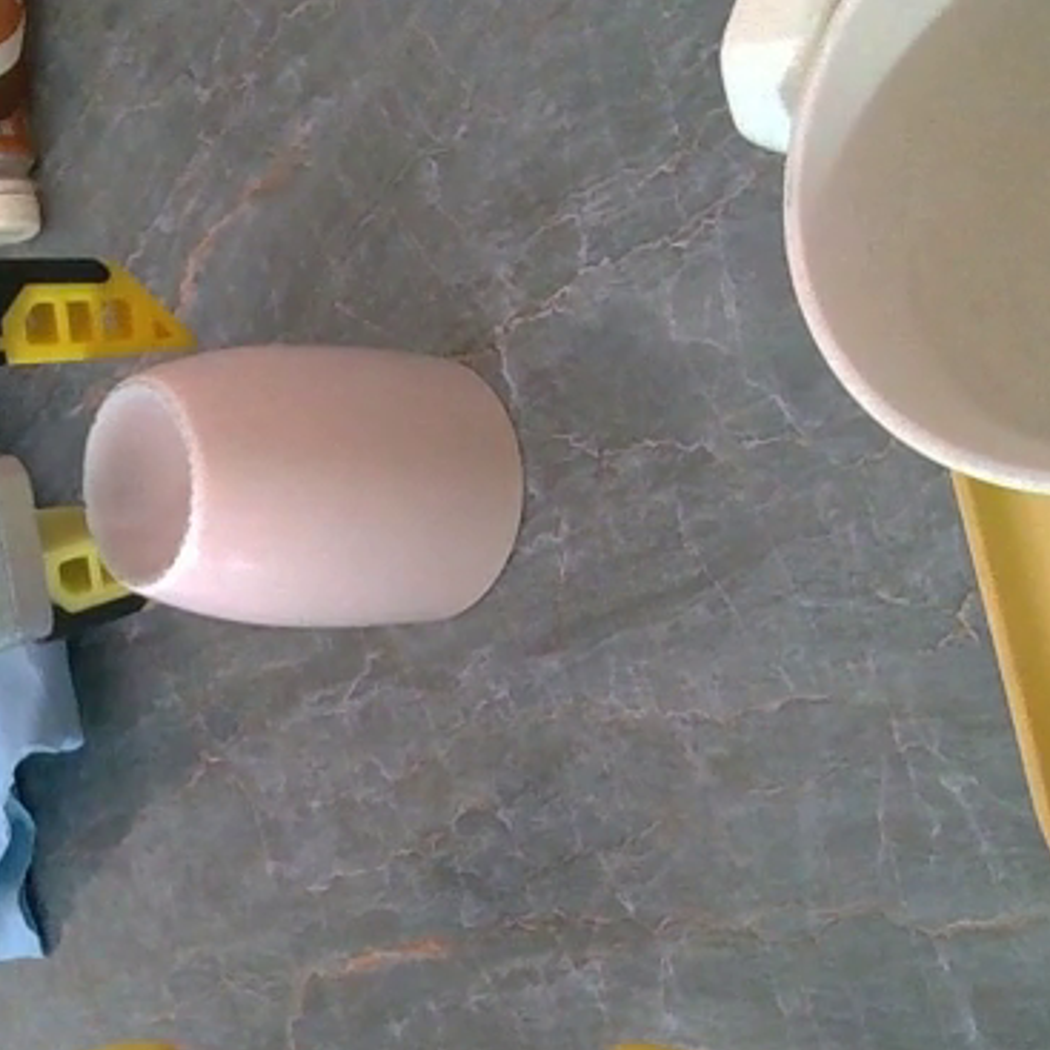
If the camera pans left, does the mug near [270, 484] leave the frame later or earlier than whatever is at the centre right now? Answer: later
Is the horizontal gap from the mug to the left edge bigger than half the image width? Answer: no
